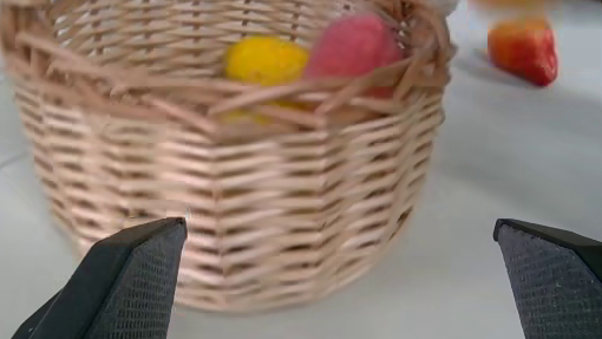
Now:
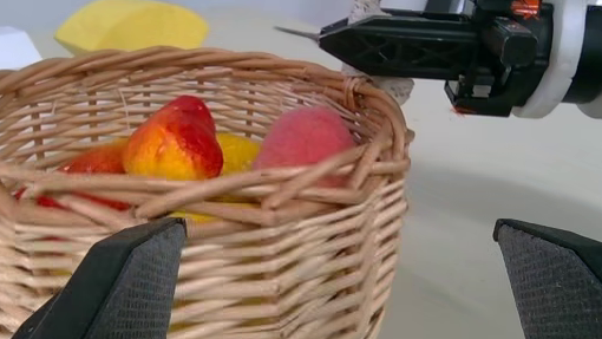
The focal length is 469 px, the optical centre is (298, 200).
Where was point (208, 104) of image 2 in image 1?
[255, 5]
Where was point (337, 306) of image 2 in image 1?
[372, 203]
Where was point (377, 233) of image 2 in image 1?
[414, 141]
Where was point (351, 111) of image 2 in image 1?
[396, 20]
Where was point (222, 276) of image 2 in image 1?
[276, 171]
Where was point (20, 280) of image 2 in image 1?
[107, 164]
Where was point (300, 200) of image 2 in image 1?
[348, 108]
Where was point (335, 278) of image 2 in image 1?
[373, 178]
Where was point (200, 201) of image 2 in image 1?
[261, 104]
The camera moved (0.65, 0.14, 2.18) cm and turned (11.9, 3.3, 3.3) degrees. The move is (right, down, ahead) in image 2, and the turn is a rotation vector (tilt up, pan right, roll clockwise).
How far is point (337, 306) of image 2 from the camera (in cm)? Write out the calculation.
In image 1: (372, 203)
Lens distortion: small
Corrected for the turn = (372, 203) rotated by (-11.9, -3.3, -3.3) degrees = (349, 298)
Shift in x = 349 − 337 = 12 px
Pixels from centre = 349 − 298 = 51 px
Depth = (focal length × move right − pixels from centre × move ahead) / shift = (469 × 0.65 − 51 × 2.18) / 12 = (304.85 − 111.18) / 12 = 193.67 / 12 = 16.1 cm
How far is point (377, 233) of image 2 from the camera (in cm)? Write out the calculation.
In image 1: (414, 141)
Lens distortion: small
Corrected for the turn = (414, 141) rotated by (-11.9, -3.3, -3.3) degrees = (384, 233)
Shift in x = 384 − 377 = 7 px, too small to triangulate
Depth ≈ 17.2 cm
